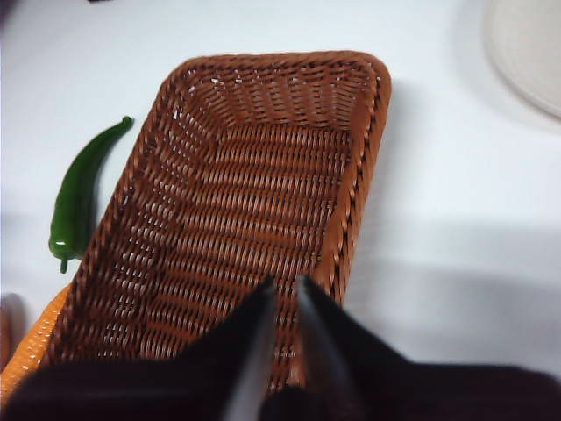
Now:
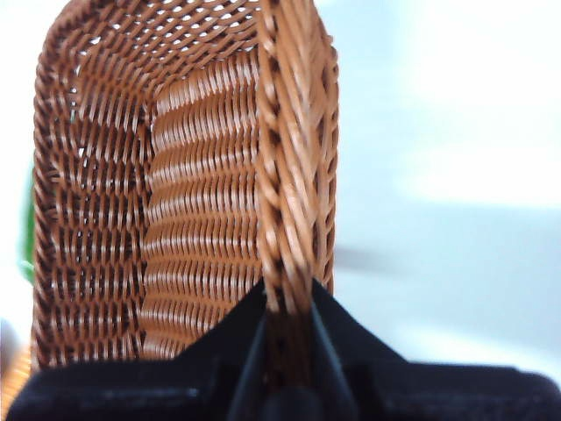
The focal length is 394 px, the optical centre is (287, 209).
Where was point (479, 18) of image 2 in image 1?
[424, 77]
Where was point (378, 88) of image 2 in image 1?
hidden
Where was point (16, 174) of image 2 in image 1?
[37, 175]
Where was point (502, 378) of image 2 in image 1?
on the gripper
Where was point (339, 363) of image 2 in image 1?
on the gripper
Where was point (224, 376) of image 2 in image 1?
on the gripper
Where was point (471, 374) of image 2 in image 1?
on the gripper
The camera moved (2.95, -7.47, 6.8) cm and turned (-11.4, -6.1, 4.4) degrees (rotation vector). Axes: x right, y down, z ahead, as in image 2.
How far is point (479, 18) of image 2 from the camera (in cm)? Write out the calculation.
Match in image 1: (424, 77)
Lens distortion: small
Corrected for the turn = (424, 77) rotated by (11.4, 6.1, -4.4) degrees = (474, -41)
Shift in y = -41 - 18 = -59 px
Pixels from centre = -41 - 209 = -250 px
Depth = (focal length · move down - pixels from centre · move ahead) / shift = (394 · (-7.47) - (-250) · 6.8) / (-59) = (-2943.18 - (-1700)) / (-59) = -1243.18 / (-59) = 21.1 cm
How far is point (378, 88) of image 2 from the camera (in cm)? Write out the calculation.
Match in image 1: hidden, so can't triangulate
Depth by eye ≈ 23.4 cm
